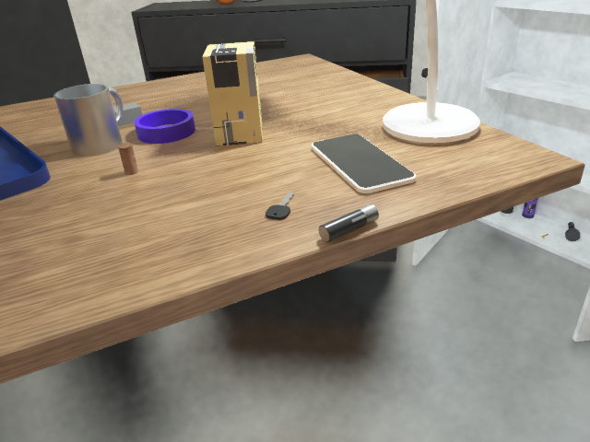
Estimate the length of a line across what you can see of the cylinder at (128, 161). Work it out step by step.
True size: about 4.1 cm
Edges: (124, 144), (132, 174)
Apparent size = sqrt((132 - 124)^2 + (174 - 144)^2) = 31 px
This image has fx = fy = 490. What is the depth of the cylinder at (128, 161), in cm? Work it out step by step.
Depth = focal length * true size / apparent size = 490 * 4.1 / 31 = 64.8 cm
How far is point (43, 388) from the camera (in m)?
1.348
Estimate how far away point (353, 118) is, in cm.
78.0
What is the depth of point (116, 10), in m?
3.278
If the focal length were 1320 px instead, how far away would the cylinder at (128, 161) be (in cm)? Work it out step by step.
Depth = focal length * true size / apparent size = 1320 * 4.1 / 31 = 174.6 cm
